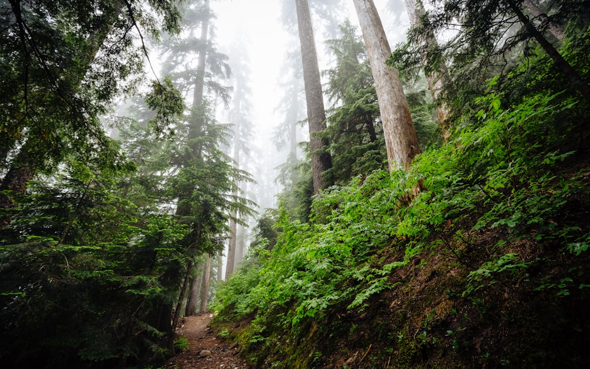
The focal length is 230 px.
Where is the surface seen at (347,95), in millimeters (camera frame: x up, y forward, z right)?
(3227, 8320, 1913)

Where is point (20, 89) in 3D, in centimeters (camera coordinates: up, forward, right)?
(161, 388, -464)

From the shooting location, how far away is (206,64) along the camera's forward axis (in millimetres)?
21016

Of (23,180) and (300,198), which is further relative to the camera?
(300,198)

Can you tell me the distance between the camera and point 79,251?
16.1 ft

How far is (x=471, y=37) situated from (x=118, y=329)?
8595mm

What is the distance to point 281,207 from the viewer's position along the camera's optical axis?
205 inches

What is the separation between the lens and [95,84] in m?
4.60

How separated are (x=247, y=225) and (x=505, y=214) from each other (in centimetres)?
1182

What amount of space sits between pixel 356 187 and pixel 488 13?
129 inches

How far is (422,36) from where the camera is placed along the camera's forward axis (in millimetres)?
3963

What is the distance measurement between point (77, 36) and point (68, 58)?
780 mm

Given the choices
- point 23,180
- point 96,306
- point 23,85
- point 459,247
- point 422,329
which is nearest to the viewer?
point 422,329

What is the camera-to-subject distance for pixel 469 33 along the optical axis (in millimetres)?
3422

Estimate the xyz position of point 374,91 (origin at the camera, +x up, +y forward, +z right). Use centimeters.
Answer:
(317, 780, 272)

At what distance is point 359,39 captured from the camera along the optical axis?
452 inches

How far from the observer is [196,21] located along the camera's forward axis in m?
22.3

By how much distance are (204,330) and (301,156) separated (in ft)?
115

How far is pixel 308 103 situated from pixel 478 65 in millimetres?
6346

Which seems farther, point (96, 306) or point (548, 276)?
point (96, 306)

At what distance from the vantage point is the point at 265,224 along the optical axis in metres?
12.8

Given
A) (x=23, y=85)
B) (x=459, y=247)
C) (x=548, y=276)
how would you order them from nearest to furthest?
(x=548, y=276) < (x=459, y=247) < (x=23, y=85)

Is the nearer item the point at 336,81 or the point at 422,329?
the point at 422,329
